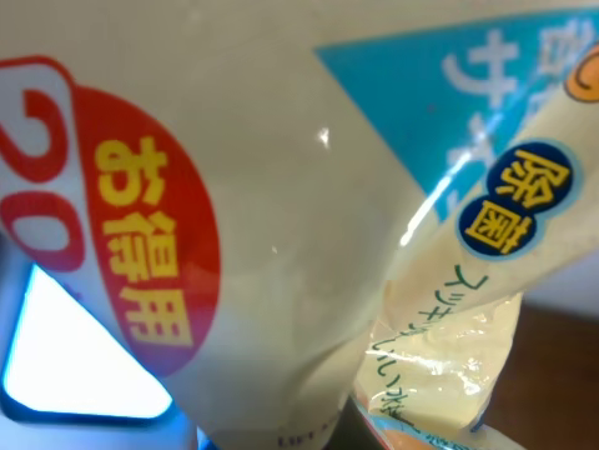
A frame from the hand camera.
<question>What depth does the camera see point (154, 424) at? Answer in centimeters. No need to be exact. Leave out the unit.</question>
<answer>17</answer>
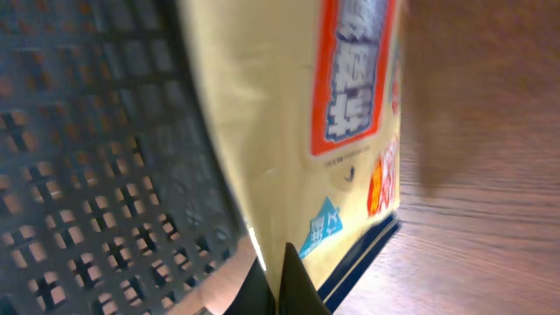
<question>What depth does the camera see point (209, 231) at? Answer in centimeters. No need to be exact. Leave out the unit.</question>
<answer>28</answer>
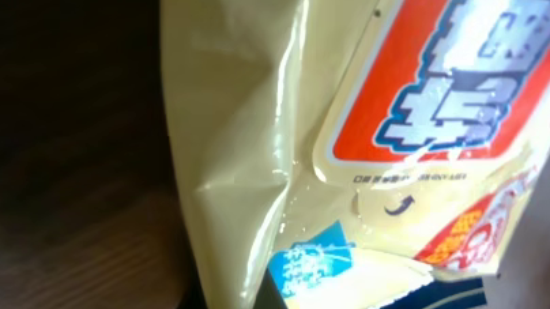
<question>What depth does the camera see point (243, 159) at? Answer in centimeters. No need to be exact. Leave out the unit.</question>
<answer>8</answer>
